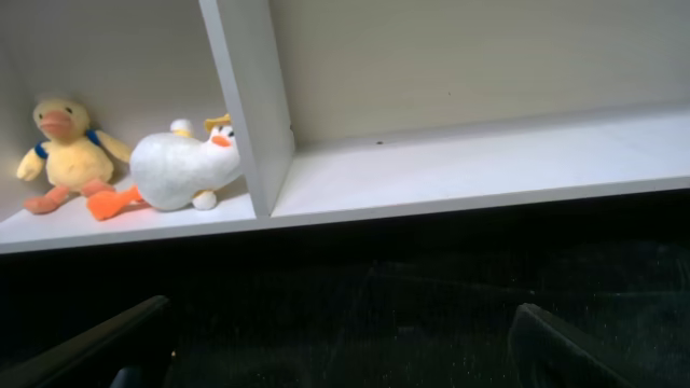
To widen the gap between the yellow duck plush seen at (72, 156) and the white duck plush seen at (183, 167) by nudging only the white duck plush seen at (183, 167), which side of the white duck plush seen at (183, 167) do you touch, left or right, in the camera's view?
left
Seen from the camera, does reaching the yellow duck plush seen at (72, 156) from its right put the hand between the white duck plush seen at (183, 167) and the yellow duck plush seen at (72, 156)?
yes
